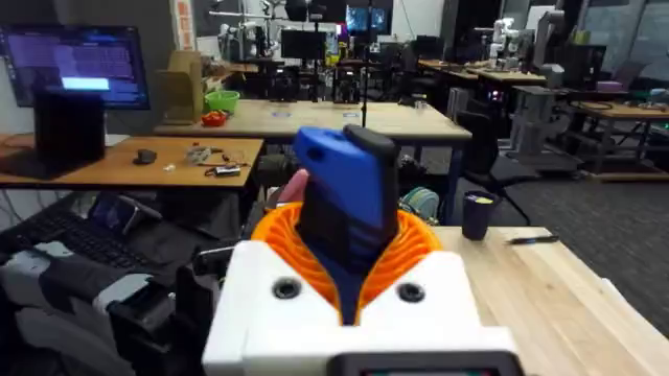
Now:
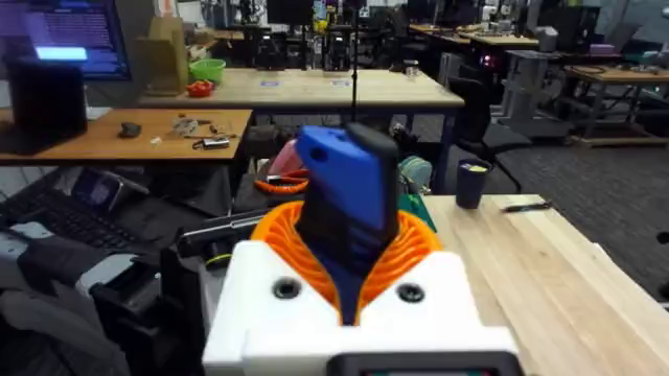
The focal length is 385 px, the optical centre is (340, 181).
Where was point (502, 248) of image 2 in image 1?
[508, 280]
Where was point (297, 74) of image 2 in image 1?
[308, 106]
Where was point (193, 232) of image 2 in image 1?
[209, 251]
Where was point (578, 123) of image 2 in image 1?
[587, 158]
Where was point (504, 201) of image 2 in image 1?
[510, 232]
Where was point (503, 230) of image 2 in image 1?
[509, 262]
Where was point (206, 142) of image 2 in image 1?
[218, 170]
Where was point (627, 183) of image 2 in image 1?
[639, 219]
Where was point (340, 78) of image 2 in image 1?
[350, 111]
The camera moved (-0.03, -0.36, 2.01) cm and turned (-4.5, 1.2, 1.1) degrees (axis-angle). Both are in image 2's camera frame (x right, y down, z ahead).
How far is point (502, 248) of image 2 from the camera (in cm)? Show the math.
Same point in image 1: (508, 280)
Lens distortion: small
With the camera's turn undone = (508, 280) rotated by (4.5, -1.2, -1.1) degrees = (497, 245)
Shift in x = 497 - 502 = -5 px, too small to triangulate
Estimated depth ≈ 76.0 cm
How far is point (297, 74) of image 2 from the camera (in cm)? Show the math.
Same point in image 1: (308, 106)
Lens distortion: small
With the camera's turn undone = (308, 106) rotated by (4.5, -1.2, -1.1) degrees = (297, 75)
Shift in y = 75 - 74 = 1 px, too small to triangulate
Estimated depth ≈ 264.7 cm
